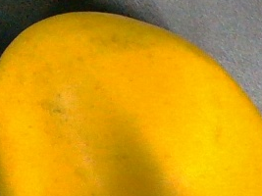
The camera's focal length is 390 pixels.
Which is nearest the camera out of the mango at (140, 166) and pixel (184, 27)? -> the mango at (140, 166)
need distance the mango at (140, 166) to pixel (12, 118) -> ~2.4 centimeters
Is pixel (29, 19) less than 12 centimeters away from where the picture was taken? (yes/no) -> yes
how far away is pixel (29, 19) from pixel (184, 27) -> ~3.9 centimeters
Which has more distance from the camera: pixel (190, 108) or pixel (173, 1)? -> pixel (173, 1)
Pixel (12, 118) — depth? -> ~7.0 centimeters
Camera-to-pixel (236, 69) range? -> ~11.0 centimeters
